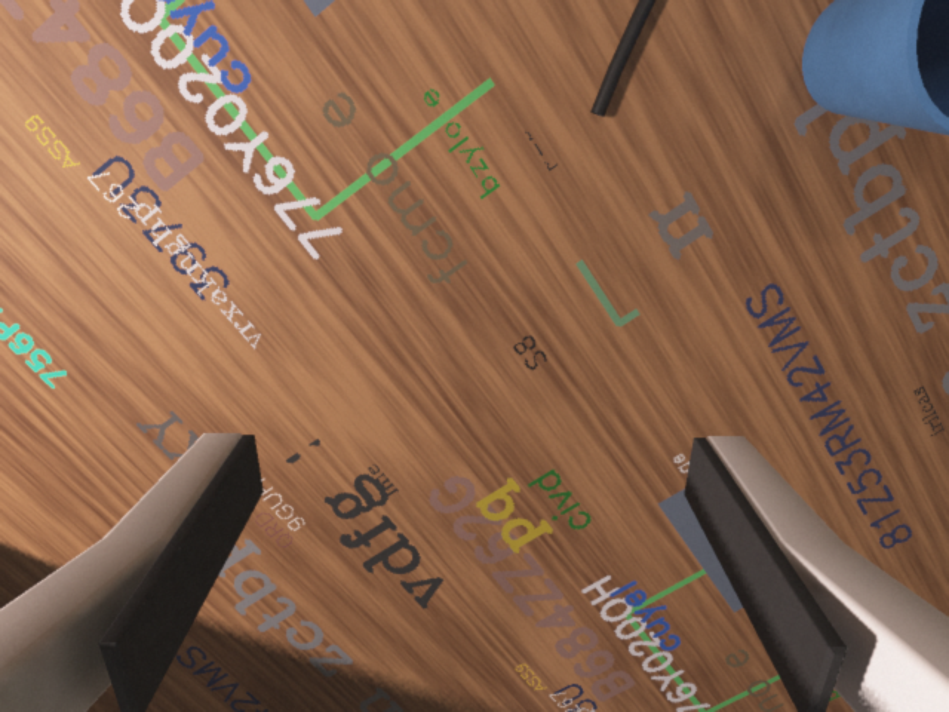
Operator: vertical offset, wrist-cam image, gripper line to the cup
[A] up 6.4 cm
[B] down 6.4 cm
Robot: [A] up 6.4 cm
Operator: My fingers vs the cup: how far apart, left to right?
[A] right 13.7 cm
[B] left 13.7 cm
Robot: [A] right 13.7 cm
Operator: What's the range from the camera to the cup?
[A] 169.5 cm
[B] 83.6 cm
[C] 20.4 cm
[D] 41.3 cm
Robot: [C] 20.4 cm
